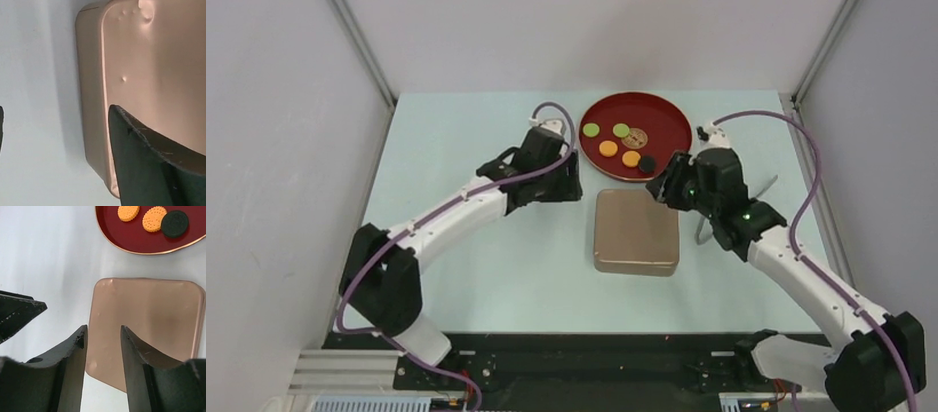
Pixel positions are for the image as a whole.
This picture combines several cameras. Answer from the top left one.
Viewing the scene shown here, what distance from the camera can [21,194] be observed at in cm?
29.5

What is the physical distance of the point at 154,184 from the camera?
0.277 ft

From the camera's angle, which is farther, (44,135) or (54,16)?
(44,135)

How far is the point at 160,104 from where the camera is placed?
262 mm

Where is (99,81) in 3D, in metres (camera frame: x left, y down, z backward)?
(0.003, -0.018, -0.241)

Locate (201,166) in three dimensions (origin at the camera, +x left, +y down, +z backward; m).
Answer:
(-0.024, 0.016, -0.076)

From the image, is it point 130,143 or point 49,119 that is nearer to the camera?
point 130,143

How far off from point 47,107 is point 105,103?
0.07 metres

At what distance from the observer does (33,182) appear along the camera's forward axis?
0.30 meters

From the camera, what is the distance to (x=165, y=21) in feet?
0.80

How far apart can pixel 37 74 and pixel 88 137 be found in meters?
0.08

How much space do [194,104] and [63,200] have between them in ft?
0.56

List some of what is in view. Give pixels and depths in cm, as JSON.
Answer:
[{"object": "tin", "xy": [186, 76], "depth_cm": 26.5}]

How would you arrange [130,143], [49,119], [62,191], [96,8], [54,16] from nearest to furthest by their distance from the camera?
[130,143]
[96,8]
[54,16]
[49,119]
[62,191]

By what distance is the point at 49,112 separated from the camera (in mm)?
287

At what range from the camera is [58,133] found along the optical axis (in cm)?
29.7

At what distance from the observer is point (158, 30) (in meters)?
0.24

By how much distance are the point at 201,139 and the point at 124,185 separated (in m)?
0.19
